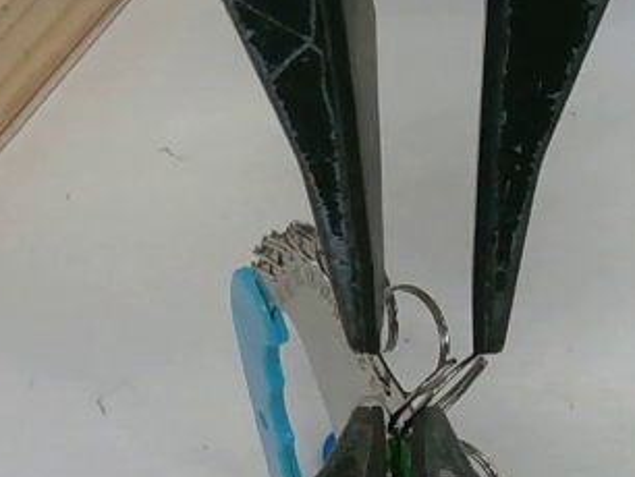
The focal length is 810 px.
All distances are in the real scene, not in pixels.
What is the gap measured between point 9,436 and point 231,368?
10.5cm

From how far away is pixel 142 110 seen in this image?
0.451 meters

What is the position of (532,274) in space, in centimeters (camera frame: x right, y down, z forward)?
(8.7, 1.5, 32.0)

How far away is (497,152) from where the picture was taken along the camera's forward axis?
0.112m

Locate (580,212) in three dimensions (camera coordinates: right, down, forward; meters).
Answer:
(0.109, -0.011, 0.329)

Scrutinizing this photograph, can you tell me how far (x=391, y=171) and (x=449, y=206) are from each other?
0.116ft

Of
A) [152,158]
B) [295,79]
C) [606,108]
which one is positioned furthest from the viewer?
[152,158]

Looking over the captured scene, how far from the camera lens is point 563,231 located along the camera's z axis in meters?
0.326

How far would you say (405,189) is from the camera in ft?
1.193

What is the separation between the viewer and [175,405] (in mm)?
343

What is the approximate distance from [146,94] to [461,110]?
0.177m

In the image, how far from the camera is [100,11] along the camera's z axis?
1.623 feet

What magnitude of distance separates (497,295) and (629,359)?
0.615 ft

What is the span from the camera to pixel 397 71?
0.405 meters

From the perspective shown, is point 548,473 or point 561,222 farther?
point 561,222

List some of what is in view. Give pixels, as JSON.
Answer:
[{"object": "keyring", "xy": [420, 322]}, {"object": "light-blue tag", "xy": [268, 378]}]

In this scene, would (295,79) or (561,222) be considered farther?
(561,222)

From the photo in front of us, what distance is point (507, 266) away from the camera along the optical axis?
0.123 m
